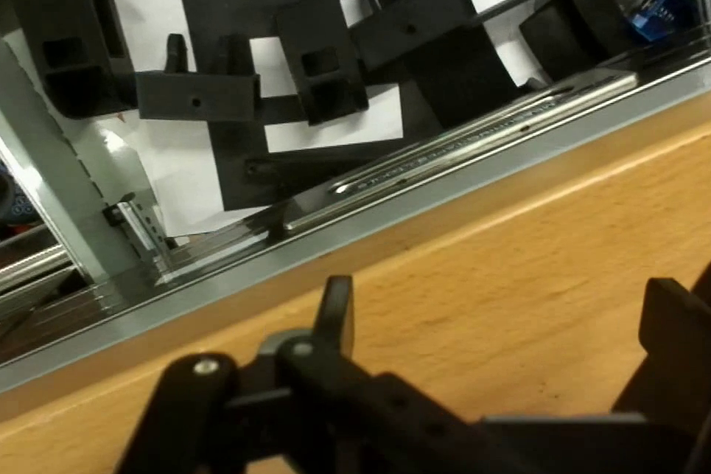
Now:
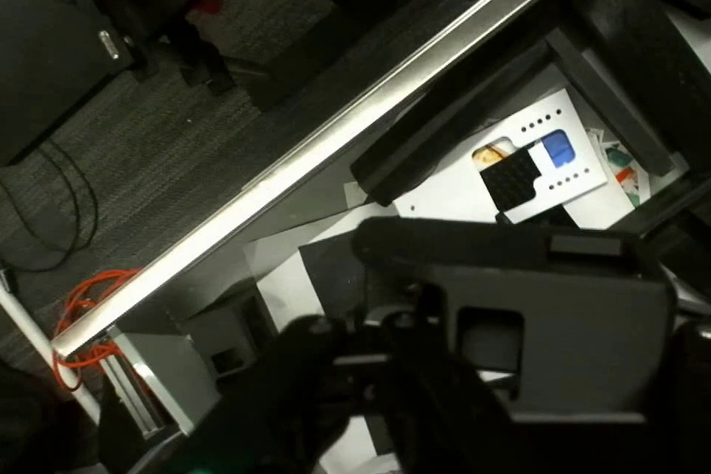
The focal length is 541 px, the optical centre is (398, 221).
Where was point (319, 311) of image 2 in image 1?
[185, 35]
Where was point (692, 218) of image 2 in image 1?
[569, 6]
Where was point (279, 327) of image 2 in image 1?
[131, 48]
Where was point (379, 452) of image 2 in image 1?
[228, 208]
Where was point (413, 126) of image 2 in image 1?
out of view
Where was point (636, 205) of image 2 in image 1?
out of view
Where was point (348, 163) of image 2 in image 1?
out of view
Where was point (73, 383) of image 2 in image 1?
out of view
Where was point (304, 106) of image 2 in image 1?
out of view
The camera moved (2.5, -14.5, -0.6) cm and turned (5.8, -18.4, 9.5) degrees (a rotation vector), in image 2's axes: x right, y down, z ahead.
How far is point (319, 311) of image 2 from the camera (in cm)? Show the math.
In image 1: (185, 35)
Lens distortion: small
Corrected for the turn = (185, 35) rotated by (-5.8, 18.4, -9.5) degrees = (351, 126)
Shift in y = 126 - 311 = -185 px
Pixels from centre = 126 - 221 = -95 px
Depth = (focal length · move down - pixels from centre · move ahead) / shift = (541 · (-14.5) - (-95) · (-0.6)) / (-185) = (-7844.5 - 57) / (-185) = -7901.5 / (-185) = 42.7 cm
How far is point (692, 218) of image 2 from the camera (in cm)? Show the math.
In image 1: (569, 6)
Lens distortion: small
Corrected for the turn = (569, 6) rotated by (-5.8, 18.4, -9.5) degrees = (735, -4)
Shift in y = -4 - 218 = -222 px
Pixels from centre = -4 - 221 = -225 px
Depth = (focal length · move down - pixels from centre · move ahead) / shift = (541 · (-14.5) - (-225) · (-0.6)) / (-222) = (-7844.5 - 135) / (-222) = -7979.5 / (-222) = 35.9 cm
